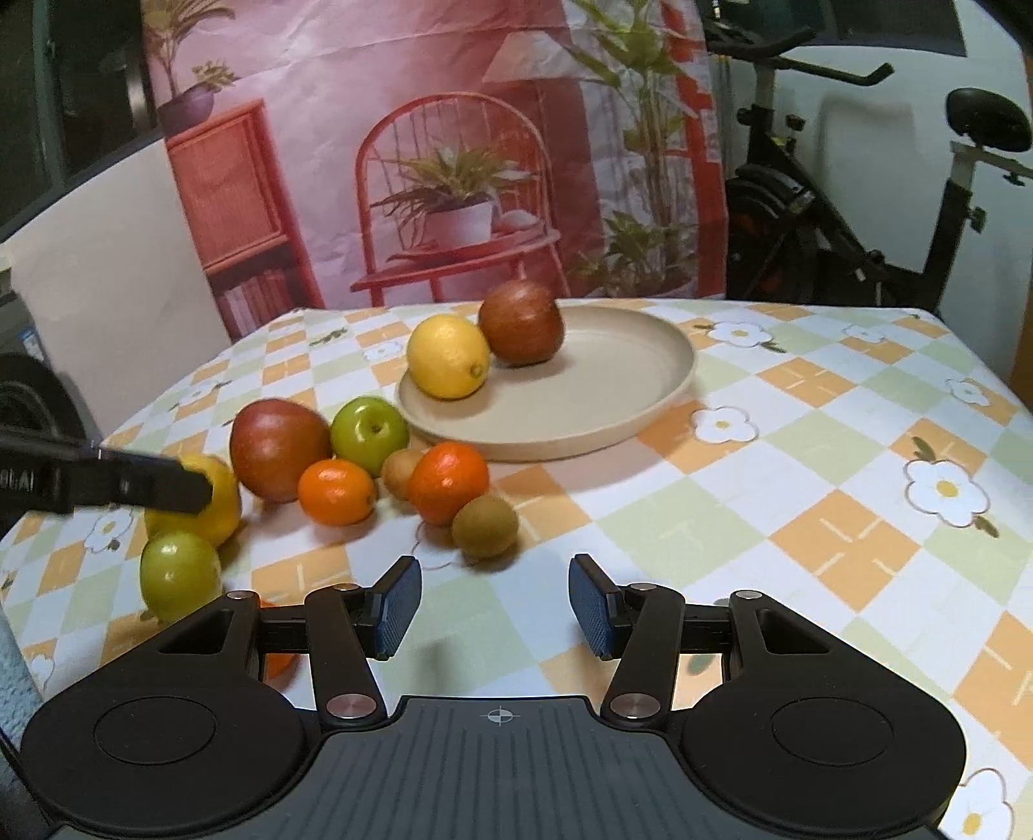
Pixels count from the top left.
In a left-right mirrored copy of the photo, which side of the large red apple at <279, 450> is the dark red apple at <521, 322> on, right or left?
left
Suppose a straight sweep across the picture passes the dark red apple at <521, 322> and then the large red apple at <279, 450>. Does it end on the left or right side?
left
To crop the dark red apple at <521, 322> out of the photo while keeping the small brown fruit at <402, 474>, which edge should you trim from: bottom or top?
top
